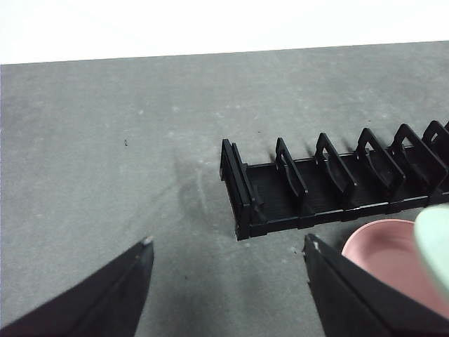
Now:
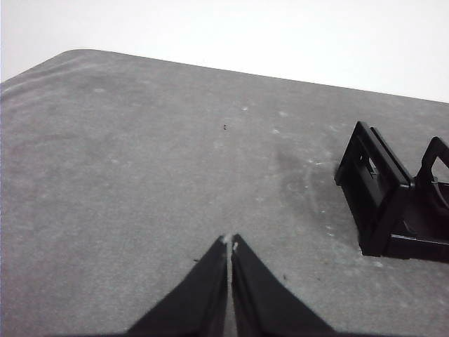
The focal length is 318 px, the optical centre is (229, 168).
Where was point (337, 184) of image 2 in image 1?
[221, 179]
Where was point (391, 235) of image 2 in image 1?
[250, 225]
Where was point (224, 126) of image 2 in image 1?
[125, 141]
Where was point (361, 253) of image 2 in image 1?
[236, 239]
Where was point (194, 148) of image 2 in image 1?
[103, 177]
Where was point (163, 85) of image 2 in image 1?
[57, 102]
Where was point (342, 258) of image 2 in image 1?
[223, 248]
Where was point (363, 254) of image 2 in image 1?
[238, 240]
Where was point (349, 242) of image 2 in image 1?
[228, 233]
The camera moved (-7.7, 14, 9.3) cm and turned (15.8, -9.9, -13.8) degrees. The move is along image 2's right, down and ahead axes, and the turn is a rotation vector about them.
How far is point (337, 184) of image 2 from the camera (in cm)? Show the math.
In image 1: (221, 179)
Lens distortion: small
With the camera's turn undone = (221, 179) rotated by (-15.8, 9.9, 13.8) degrees = (263, 274)
Parallax in y = 274 - 184 = 90 px
Pixels from centre = 274 - 168 = 106 px
Depth = (focal length * move down - pixels from centre * move ahead) / parallax = (318 * 14 - 106 * 9.3) / 90 = (4452 - 985.8) / 90 = 3466.2 / 90 = 38.5 cm
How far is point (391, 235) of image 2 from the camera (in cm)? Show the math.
In image 1: (250, 225)
Lens distortion: small
With the camera's turn undone = (250, 225) rotated by (-15.8, 9.9, 13.8) degrees = (283, 336)
Parallax in x = 283 - 391 = -108 px
Pixels from centre = 283 - 229 = 54 px
Depth = (focal length * move right - pixels from centre * move ahead) / parallax = (318 * (-7.7) - 54 * 9.3) / (-108) = (-2448.6 - 502.2) / (-108) = -2950.8 / (-108) = 27.3 cm
